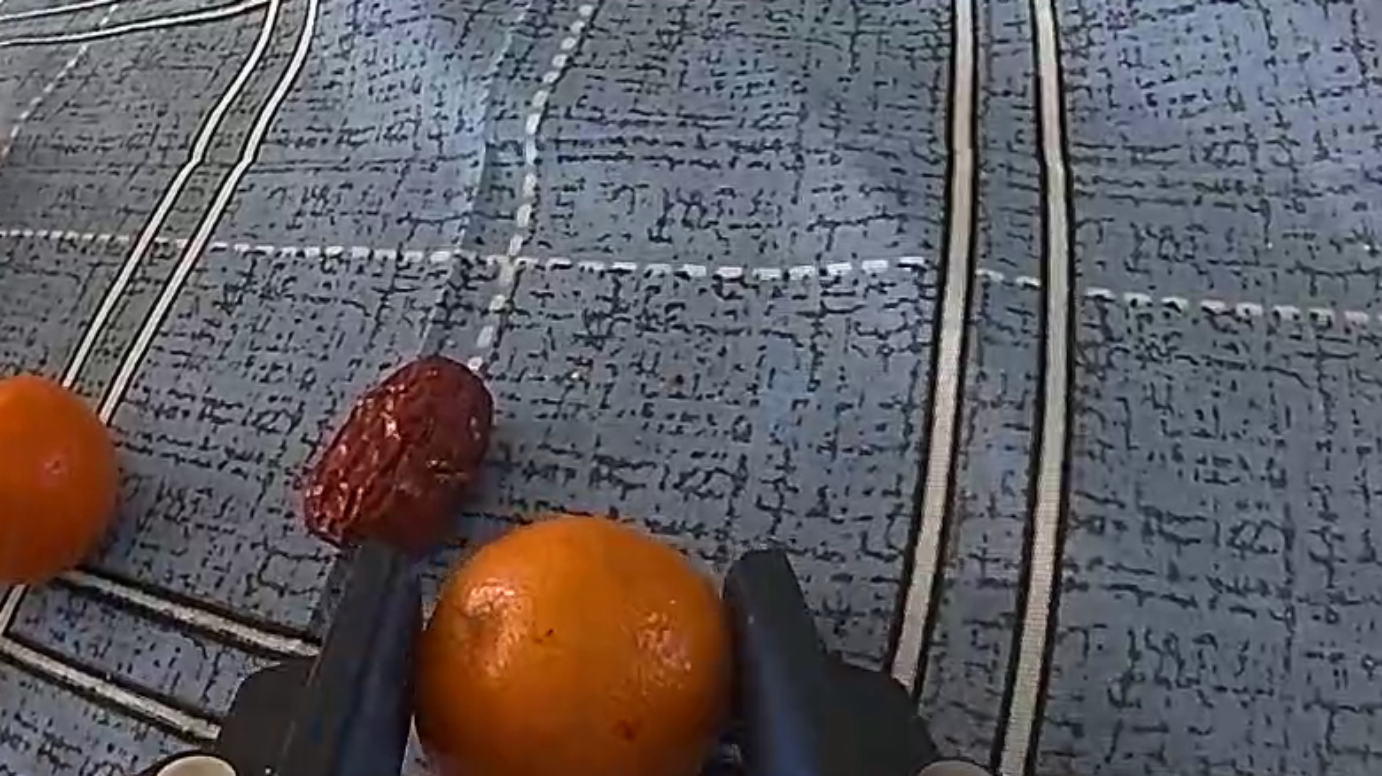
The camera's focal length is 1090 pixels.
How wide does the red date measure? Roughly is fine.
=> Roughly 2 centimeters
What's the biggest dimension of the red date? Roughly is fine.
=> Roughly 3 centimeters
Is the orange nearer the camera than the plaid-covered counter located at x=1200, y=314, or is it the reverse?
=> The orange
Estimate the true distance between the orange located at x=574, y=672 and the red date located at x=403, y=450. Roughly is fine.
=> Roughly 5 centimeters
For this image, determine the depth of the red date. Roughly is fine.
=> Roughly 14 centimeters
